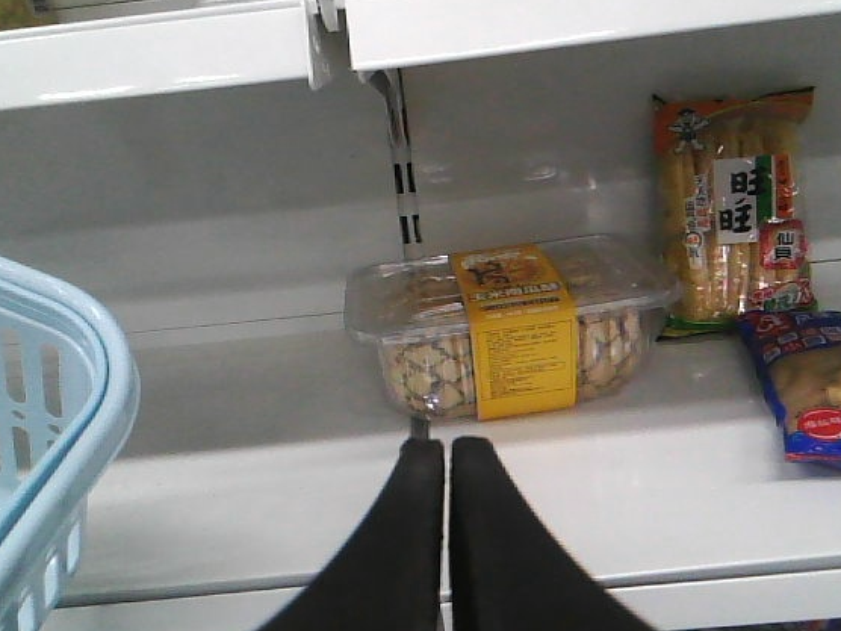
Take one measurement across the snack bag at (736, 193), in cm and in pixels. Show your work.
Physical size ≈ 17.5 cm
Edges: (731, 99), (743, 311)
Apparent size = √((743 − 731)² + (311 − 99)²) = 212 px
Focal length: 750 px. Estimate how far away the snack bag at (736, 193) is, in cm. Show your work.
Distance = focal length × physical size ÷ apparent size = 750 × 17.5 ÷ 212 = 61.9 cm
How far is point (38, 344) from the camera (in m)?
0.310
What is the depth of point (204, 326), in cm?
74.8
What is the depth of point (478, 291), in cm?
53.6
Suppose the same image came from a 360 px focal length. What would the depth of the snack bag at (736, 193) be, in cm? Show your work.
Distance = focal length × physical size ÷ apparent size = 360 × 17.5 ÷ 212 = 29.7 cm
